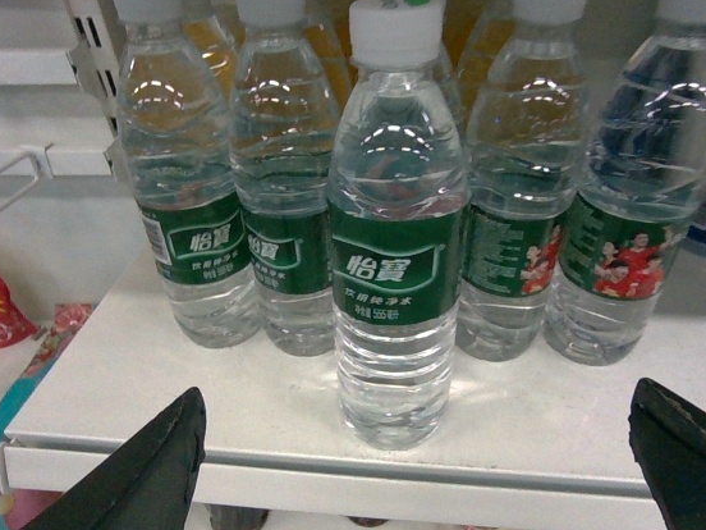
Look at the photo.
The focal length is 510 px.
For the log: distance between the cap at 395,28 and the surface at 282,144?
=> 0.107 metres
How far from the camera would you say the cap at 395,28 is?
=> 0.170 metres
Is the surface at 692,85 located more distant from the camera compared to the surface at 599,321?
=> No
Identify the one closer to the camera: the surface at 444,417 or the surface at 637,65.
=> The surface at 637,65
